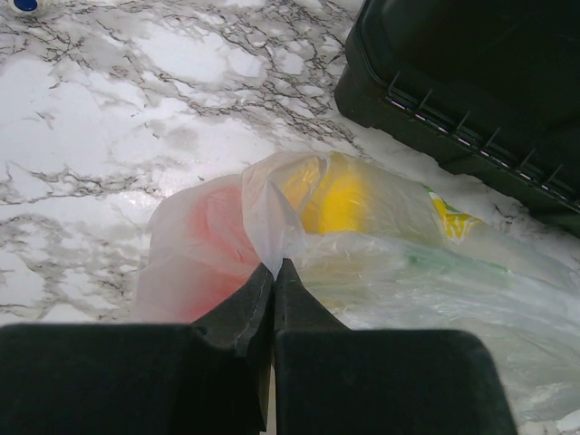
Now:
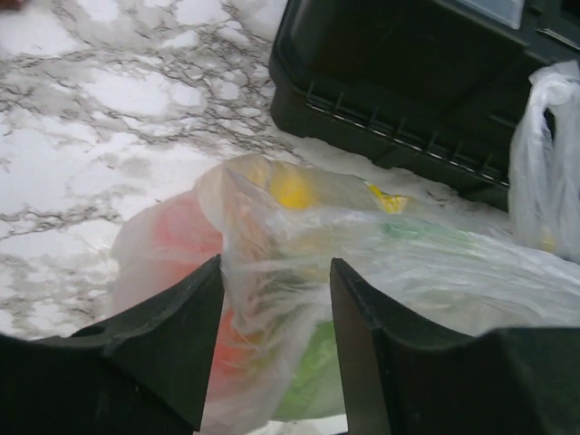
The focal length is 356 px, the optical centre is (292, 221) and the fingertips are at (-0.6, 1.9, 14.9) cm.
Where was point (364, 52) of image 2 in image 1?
[474, 47]
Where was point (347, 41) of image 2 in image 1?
[456, 31]
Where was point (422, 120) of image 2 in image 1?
[521, 134]
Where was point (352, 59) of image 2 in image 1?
[456, 53]
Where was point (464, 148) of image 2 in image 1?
[562, 172]
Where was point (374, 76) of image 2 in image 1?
[477, 76]
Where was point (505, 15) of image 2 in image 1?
out of view
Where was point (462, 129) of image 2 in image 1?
[569, 151]
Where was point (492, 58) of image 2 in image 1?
out of view
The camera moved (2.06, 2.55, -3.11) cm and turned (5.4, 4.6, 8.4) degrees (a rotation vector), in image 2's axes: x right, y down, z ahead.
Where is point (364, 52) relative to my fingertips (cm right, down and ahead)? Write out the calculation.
In image 1: (474, 47)
Lens distortion: small
Corrected for the turn = (474, 47) rotated by (-5.4, -4.6, -8.4) degrees = (410, 71)
Parallax in x = 410 - 364 = 46 px
Pixels from centre = 410 - 292 = 118 px
Depth = (focal length · move right - pixels from centre · move ahead) / parallax = (356 · 2.06 - 118 · (-3.11)) / 46 = (733.36 - (-366.98)) / 46 = 1100.34 / 46 = 23.9 cm
Right of the camera ≈ 4.9 cm
Down from the camera ≈ -11.5 cm
From the fingertips = (right, down, depth) - fingertips = (4.9, -11.5, 23.9) - (-0.6, 1.9, 14.9) = (5.5, -13.4, 9.0) cm
Between the fingers? no
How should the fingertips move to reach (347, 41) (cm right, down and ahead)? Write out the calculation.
In image 1: (456, 31)
Lens distortion: small
Corrected for the turn = (456, 31) rotated by (-5.4, -4.6, -8.4) degrees = (391, 59)
Parallax in x = 391 - 347 = 44 px
Pixels from centre = 391 - 292 = 99 px
Depth = (focal length · move right - pixels from centre · move ahead) / parallax = (356 · 2.06 - 99 · (-3.11)) / 44 = (733.36 - (-307.89)) / 44 = 1041.25 / 44 = 23.7 cm
Right of the camera ≈ 3.7 cm
Down from the camera ≈ -12.2 cm
From the fingertips = (right, down, depth) - fingertips = (3.7, -12.2, 23.7) - (-0.6, 1.9, 14.9) = (4.3, -14.1, 8.8) cm
Between the fingers? no
